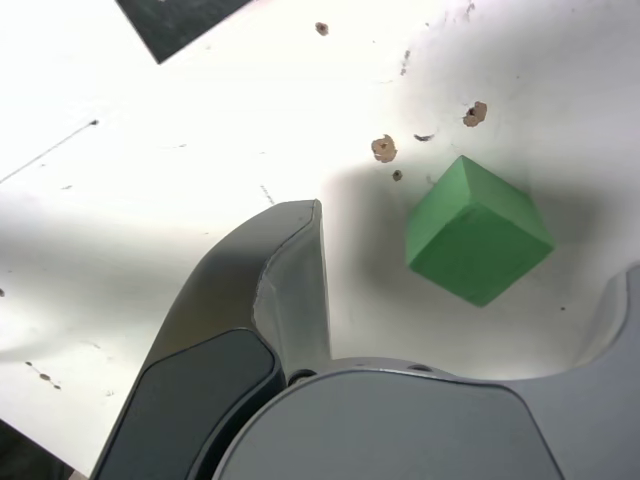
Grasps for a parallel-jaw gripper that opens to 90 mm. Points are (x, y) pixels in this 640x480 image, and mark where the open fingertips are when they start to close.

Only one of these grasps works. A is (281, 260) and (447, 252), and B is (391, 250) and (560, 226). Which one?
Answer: B

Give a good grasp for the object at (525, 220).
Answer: [[404, 276], [555, 142]]

